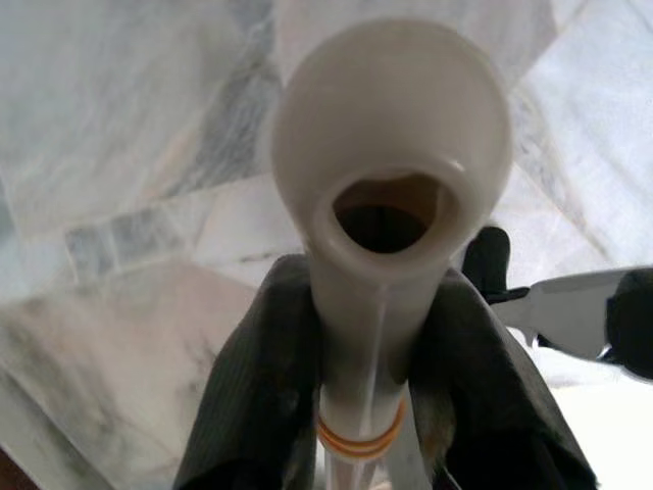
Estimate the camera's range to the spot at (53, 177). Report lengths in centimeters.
60.3 centimeters

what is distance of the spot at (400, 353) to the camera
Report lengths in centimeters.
7.5 centimeters

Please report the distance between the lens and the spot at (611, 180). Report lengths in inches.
25.9 inches

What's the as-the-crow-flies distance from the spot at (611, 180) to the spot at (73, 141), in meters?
0.818 meters

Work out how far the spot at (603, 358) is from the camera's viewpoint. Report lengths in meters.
0.402 meters

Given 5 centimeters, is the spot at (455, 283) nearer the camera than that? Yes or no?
No

